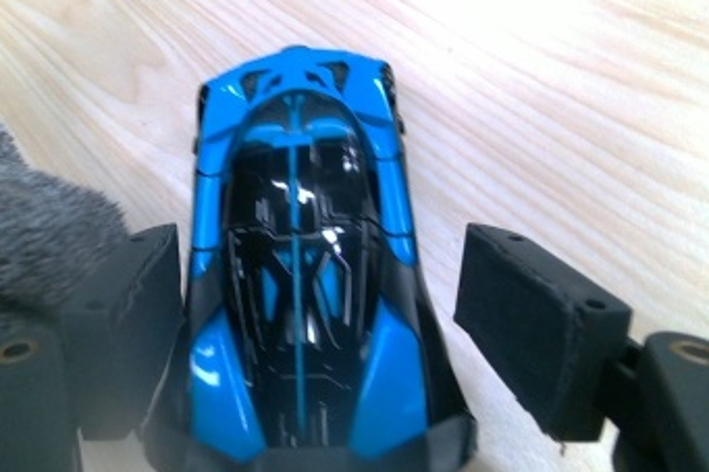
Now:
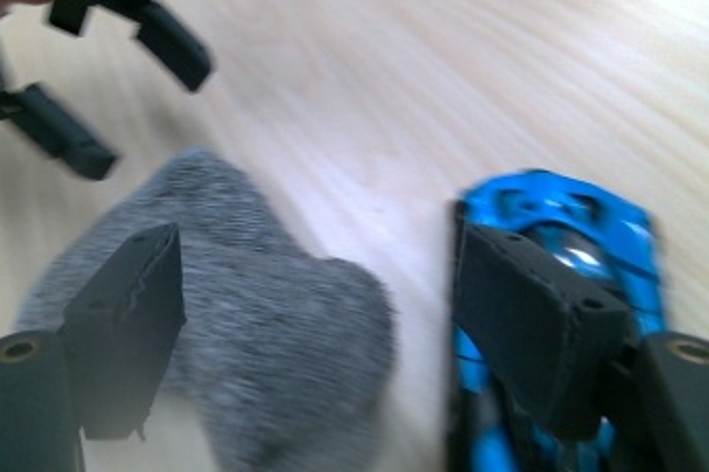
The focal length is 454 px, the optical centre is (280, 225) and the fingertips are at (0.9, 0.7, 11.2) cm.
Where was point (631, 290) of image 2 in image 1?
[374, 142]
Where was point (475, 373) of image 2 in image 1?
[202, 261]
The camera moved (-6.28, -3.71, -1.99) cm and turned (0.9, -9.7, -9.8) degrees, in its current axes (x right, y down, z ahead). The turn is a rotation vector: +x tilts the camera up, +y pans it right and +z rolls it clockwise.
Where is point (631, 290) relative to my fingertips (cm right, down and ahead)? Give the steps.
Match in image 1: (374, 142)
Lens distortion: small
Without the rotation = (374, 142) rotated by (-0.9, 9.7, 9.8) degrees = (470, 170)
Disparity in x = 470 - 631 = -161 px
Pixels from centre = 470 - 280 = 190 px
Depth = (focal length × move right - pixels from centre × move ahead) / disparity = (454 × (-6.28) - 190 × (-1.99)) / (-161) = (-2851.12 - (-378.1)) / (-161) = -2473.02 / (-161) = 15.4 cm
Right of the camera ≈ 12.1 cm
Down from the camera ≈ 2.2 cm
From the fingertips = (right, down, depth) - fingertips = (12.1, 2.2, 15.4) - (0.9, 0.7, 11.2) = (11.2, 1.5, 4.2) cm
Would the fingertips close on that exact spot? no
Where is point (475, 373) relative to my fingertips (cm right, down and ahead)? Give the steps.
Match in image 1: (202, 261)
Lens distortion: small
Without the rotation = (202, 261) rotated by (-0.9, 9.7, 9.8) degrees = (274, 260)
Disparity in x = 274 - 475 = -201 px
Pixels from centre = 274 - 280 = -6 px
Depth = (focal length × move right - pixels from centre × move ahead) / disparity = (454 × (-6.28) - (-6) × (-1.99)) / (-201) = (-2851.12 - 11.94) / (-201) = -2863.06 / (-201) = 14.2 cm
Right of the camera = (x - centre x) × depth / focal length = (475 - 280) × 14.2 / 454 = 6.1 cm
Down from the camera = (y - centre y) × depth / focal length = (373 - 225) × 14.2 / 454 = 4.6 cm
From the fingertips = (right, down, depth) - fingertips = (6.1, 4.6, 14.2) - (0.9, 0.7, 11.2) = (5.2, 3.9, 3.0) cm
Would the fingertips close on that exact spot? no
